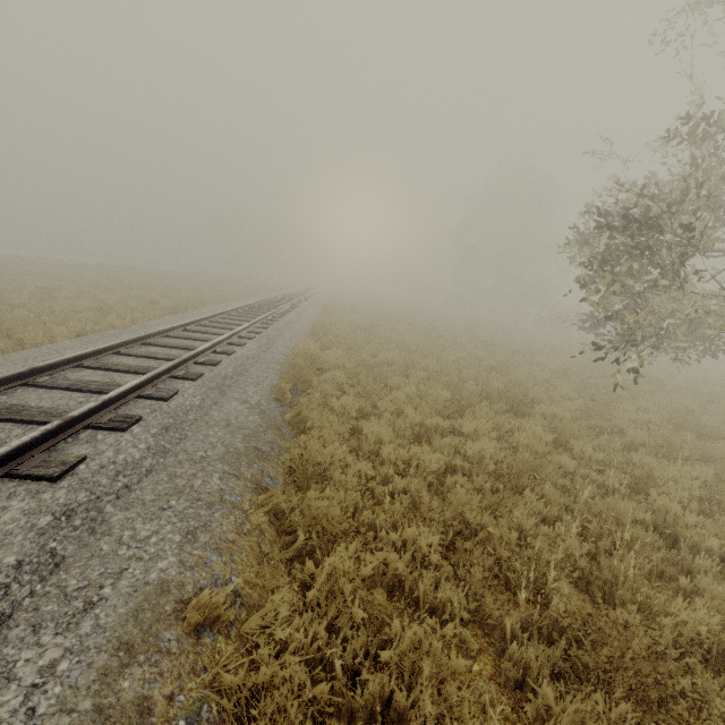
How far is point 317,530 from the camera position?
372 centimetres

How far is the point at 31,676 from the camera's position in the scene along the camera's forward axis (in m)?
1.95

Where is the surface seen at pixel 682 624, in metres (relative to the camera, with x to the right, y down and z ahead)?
(2.76, 2.26, 3.13)

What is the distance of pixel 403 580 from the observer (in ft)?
11.2

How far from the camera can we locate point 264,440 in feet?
16.9

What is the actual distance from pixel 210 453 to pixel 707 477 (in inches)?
300

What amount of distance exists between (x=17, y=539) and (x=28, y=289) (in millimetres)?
18710

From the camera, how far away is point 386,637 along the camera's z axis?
8.45 ft

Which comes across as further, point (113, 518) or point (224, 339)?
point (224, 339)

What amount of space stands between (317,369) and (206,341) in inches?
120

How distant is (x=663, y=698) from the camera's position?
272 cm

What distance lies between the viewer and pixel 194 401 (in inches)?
222

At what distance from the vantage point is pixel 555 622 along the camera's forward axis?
319 cm

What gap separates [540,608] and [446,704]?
1.71m

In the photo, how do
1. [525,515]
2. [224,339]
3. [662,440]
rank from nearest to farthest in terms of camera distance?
[525,515]
[662,440]
[224,339]

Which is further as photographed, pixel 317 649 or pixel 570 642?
pixel 570 642

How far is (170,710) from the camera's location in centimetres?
201

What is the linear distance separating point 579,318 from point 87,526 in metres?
15.6

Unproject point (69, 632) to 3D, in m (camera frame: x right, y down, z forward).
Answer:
(-1.77, 1.63, 2.19)

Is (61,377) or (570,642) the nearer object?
(570,642)

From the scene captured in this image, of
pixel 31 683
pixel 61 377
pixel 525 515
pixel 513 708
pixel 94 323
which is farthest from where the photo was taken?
pixel 94 323

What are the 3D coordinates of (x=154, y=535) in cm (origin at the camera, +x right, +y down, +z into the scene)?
(-174, 145, 304)
